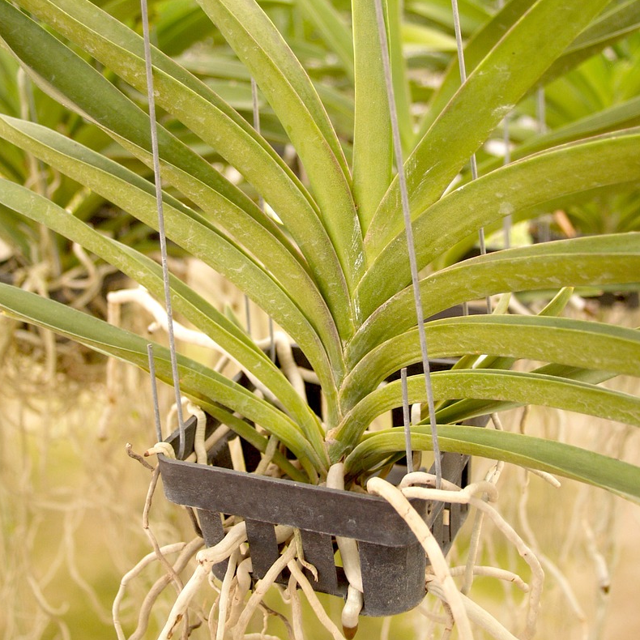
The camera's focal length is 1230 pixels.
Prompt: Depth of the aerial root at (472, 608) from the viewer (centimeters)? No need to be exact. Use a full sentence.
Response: From the lens, the aerial root at (472, 608) is about 45 centimeters away.

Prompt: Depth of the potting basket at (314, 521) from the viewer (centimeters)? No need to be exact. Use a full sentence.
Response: From the lens, the potting basket at (314, 521) is about 45 centimeters away.

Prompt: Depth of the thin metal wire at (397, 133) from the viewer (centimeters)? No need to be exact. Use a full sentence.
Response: From the lens, the thin metal wire at (397, 133) is about 42 centimeters away.

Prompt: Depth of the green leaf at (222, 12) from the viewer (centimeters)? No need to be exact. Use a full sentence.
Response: From the lens, the green leaf at (222, 12) is about 49 centimeters away.

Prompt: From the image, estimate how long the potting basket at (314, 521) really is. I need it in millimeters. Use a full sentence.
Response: The length of the potting basket at (314, 521) is about 110 millimeters.

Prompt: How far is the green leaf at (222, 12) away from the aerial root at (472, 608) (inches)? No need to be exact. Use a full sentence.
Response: The estimated distance from the aerial root at (472, 608) to the green leaf at (222, 12) is 10 inches.

